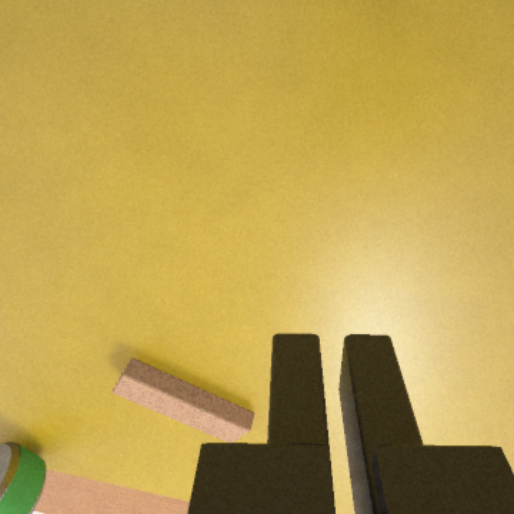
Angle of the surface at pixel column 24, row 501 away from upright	2°
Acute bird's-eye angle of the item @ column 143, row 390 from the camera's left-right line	27°
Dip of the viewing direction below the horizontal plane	46°
